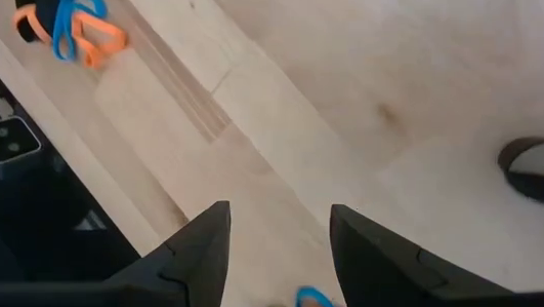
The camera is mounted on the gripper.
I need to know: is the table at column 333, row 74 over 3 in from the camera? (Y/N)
Y
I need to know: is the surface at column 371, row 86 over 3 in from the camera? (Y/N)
Y
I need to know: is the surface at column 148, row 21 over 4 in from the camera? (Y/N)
Y
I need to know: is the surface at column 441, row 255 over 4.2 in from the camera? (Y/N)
Y
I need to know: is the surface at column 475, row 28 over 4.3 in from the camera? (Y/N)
Y
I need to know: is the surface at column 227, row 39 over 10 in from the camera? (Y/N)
N
